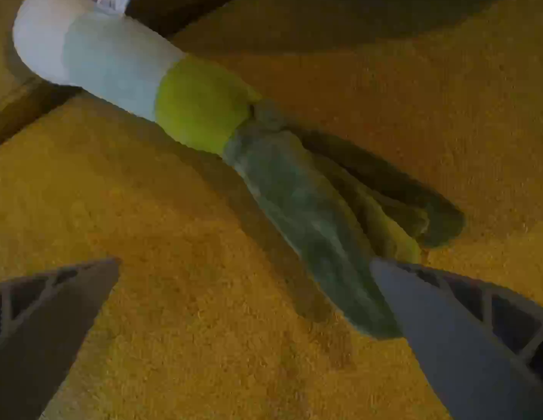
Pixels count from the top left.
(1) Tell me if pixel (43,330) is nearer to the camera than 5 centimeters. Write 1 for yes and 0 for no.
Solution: 0
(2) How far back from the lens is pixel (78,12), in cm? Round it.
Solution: 16 centimeters.
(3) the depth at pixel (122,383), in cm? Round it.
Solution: 18 centimeters.
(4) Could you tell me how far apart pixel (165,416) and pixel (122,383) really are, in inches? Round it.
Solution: 1 inch.
